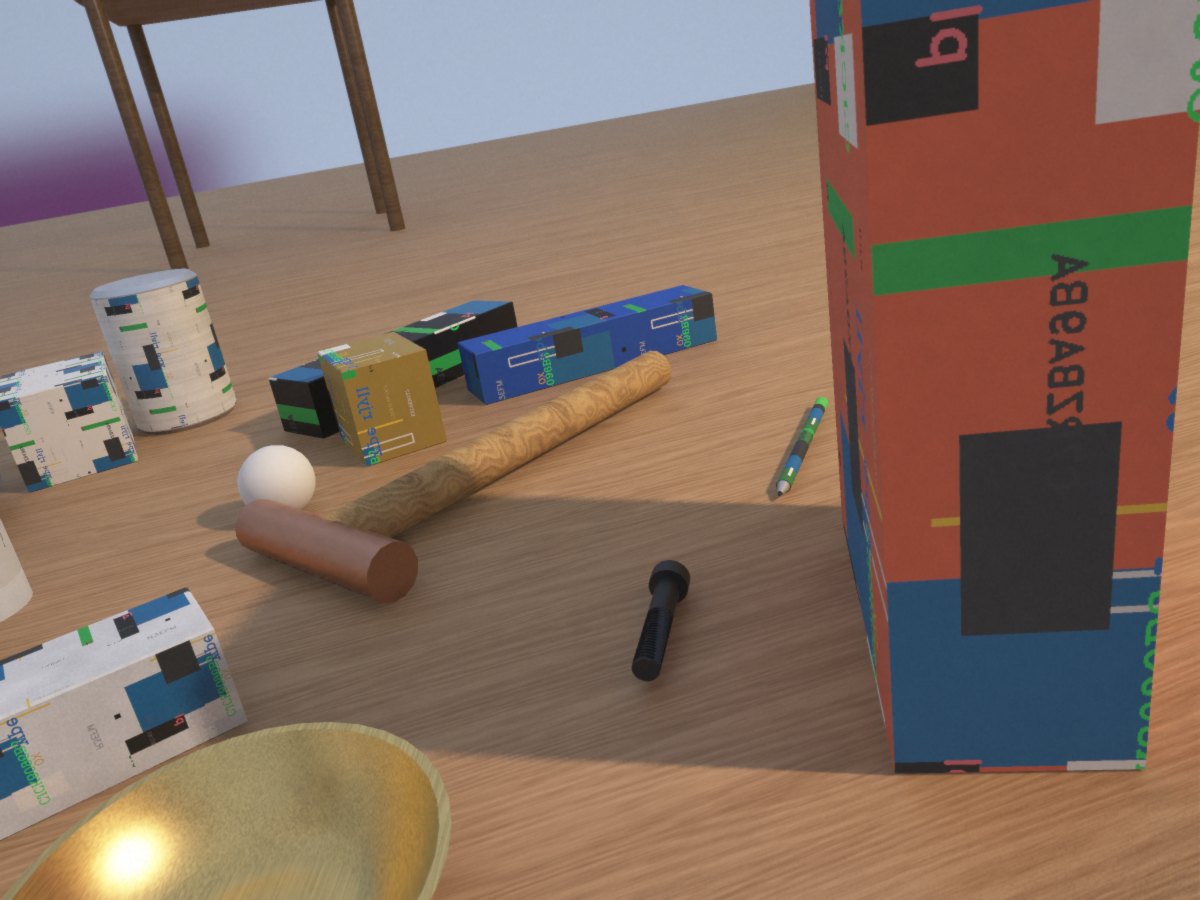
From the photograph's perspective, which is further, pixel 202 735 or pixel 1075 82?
pixel 202 735

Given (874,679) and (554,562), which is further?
(554,562)

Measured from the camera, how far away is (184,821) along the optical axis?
26.1 cm

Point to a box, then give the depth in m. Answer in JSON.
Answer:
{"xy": [383, 397], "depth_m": 0.546}

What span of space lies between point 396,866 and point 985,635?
0.543 ft

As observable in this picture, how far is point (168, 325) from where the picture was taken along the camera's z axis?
0.66 metres

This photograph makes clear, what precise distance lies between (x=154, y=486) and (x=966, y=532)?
1.689 ft

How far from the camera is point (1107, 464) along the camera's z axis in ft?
0.70

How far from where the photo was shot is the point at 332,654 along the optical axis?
36.4 centimetres

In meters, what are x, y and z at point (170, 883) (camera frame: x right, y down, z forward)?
(-0.118, 0.119, 0.252)

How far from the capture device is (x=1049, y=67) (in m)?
0.18

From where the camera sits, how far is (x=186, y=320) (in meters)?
0.67

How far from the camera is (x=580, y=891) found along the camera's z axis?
9.37 inches

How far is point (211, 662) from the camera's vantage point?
31.7cm

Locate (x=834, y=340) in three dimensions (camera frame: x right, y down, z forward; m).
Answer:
(0.089, -0.041, 0.347)

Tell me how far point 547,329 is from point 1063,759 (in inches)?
18.23

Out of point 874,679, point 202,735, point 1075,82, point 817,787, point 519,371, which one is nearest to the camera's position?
point 1075,82

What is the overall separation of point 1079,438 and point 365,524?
0.31m
